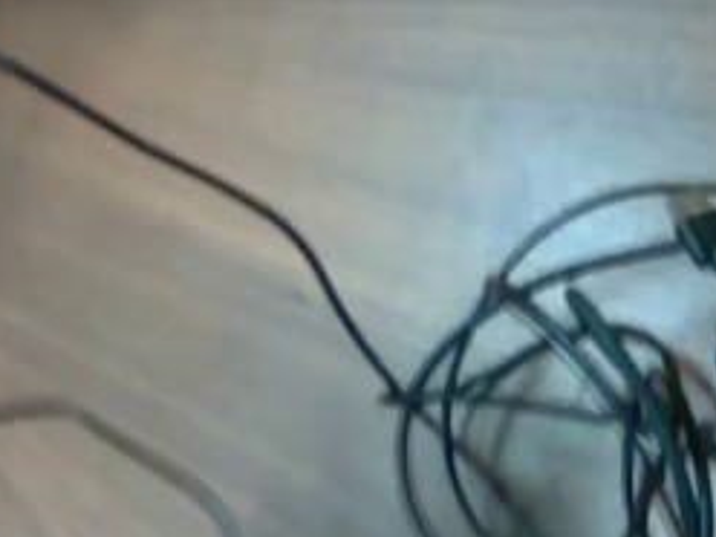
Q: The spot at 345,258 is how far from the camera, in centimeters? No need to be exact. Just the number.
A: 41
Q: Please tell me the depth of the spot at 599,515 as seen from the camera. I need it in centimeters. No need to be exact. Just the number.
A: 28
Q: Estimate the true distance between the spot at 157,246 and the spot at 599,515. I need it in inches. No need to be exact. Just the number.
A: 12
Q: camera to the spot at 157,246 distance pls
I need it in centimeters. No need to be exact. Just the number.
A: 51
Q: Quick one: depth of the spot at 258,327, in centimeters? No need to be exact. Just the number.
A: 43
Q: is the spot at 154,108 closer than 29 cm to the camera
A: No.
